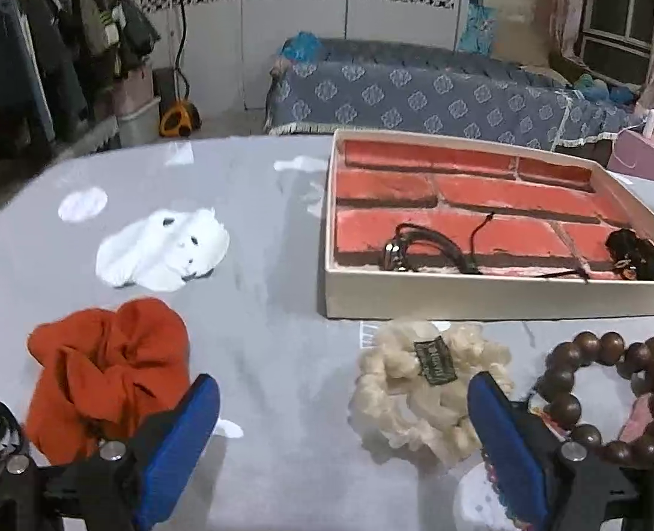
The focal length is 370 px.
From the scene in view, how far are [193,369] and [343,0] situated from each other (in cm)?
343.8

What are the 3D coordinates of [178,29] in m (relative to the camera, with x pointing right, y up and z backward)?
(-1.372, 2.145, -2.667)

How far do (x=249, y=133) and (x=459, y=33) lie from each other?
7.077 feet

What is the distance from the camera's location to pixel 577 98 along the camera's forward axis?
135.9 cm

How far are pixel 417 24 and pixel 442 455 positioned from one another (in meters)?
3.581

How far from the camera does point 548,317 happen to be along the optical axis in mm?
204

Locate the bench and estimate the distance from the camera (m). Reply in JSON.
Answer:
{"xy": [281, 480], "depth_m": 0.134}

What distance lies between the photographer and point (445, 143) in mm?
379

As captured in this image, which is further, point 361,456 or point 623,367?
point 623,367

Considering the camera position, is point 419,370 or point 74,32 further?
point 74,32

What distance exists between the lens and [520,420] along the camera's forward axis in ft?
0.255

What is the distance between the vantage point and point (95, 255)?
24.9 centimetres

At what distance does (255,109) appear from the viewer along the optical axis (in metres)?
3.256

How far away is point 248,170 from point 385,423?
0.297 meters

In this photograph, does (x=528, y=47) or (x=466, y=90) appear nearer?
(x=466, y=90)

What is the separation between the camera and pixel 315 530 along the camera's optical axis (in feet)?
0.383

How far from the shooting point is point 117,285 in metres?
0.222

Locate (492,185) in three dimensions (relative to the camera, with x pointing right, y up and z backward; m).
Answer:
(0.173, 0.084, -0.353)
